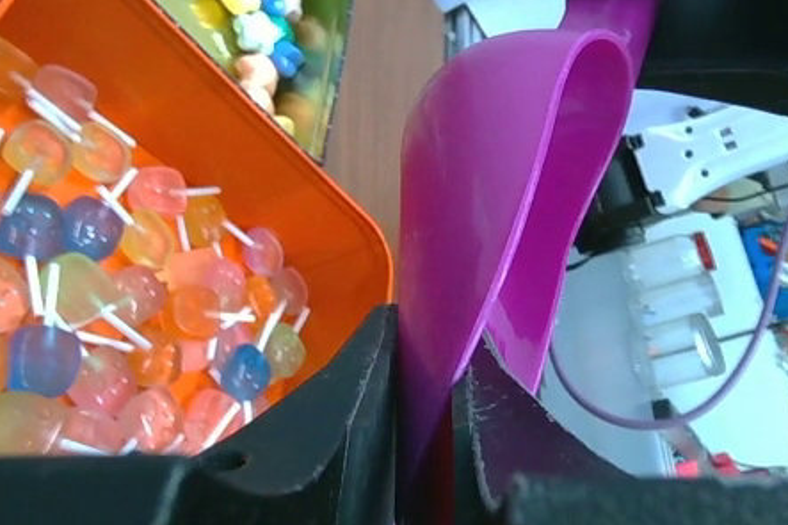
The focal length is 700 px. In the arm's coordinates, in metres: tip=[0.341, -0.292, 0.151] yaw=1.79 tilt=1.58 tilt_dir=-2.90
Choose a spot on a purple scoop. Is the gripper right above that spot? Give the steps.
Purple scoop: at (513, 132)
Spot straight below the gripper: (40, 456)
Offset right in the picture ≈ -0.026 m, ignoring height (the point only appears right of the landing spot because of the viewpoint)
Offset up in the picture ≈ 0.014 m
Picture right, in the arm's axes = (cos(yaw), sin(yaw)) = (cos(1.79), sin(1.79)) = (-0.217, 0.976)
Picture up, in the arm's axes = (-sin(yaw), cos(yaw)) = (-0.976, -0.217)
Move = offset right * picture right + offset up * picture up = -0.026 * (-0.217, 0.976) + 0.014 * (-0.976, -0.217) = (-0.008, -0.028) m
Target = tip + move = (0.341, -0.292) + (-0.008, -0.028) = (0.333, -0.320) m
Distance to move = sqrt((-0.008)^2 + (-0.028)^2) = 0.029 m
Lined up (within 0.02 m)? 0.029 >= 0.02, so no
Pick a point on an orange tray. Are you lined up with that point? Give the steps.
Orange tray: at (61, 2)
Spot straight below the gripper: (40, 456)
Offset right in the picture ≈ -0.071 m, ignoring height (the point only appears right of the landing spot because of the viewpoint)
Offset up in the picture ≈ 0.119 m
Picture right, in the arm's axes = (cos(yaw), sin(yaw)) = (cos(1.79), sin(1.79)) = (-0.217, 0.976)
Picture up, in the arm's axes = (-sin(yaw), cos(yaw)) = (-0.976, -0.217)
Move = offset right * picture right + offset up * picture up = -0.071 * (-0.217, 0.976) + 0.119 * (-0.976, -0.217) = (-0.101, -0.095) m
Target = tip + move = (0.341, -0.292) + (-0.101, -0.095) = (0.240, -0.387) m
Distance to move = sqrt((-0.101)^2 + (-0.095)^2) = 0.139 m
Lined up (within 0.02 m)? 0.139 >= 0.02, so no
